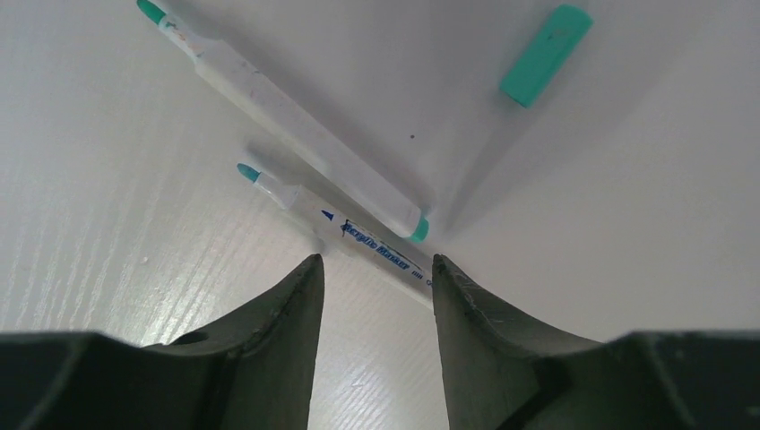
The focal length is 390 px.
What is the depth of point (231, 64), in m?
0.111
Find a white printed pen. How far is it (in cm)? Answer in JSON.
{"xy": [367, 243], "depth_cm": 14.6}
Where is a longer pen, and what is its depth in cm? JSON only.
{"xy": [288, 121], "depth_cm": 12.0}
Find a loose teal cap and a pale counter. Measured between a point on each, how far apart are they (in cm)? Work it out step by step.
Loose teal cap: pixel (548, 40), depth ≈ 11.7 cm
Pale counter: pixel (135, 270), depth ≈ 14.8 cm
Difference in the image plane ≈ 16.4 cm
Depth difference = 14.8 − 11.7 = 3.1 cm
Straight-line distance = √(difference in the image plane² + depth difference²) = √(16.4² + 3.1²) = 16.7 cm
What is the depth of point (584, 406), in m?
0.042
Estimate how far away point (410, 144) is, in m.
0.134
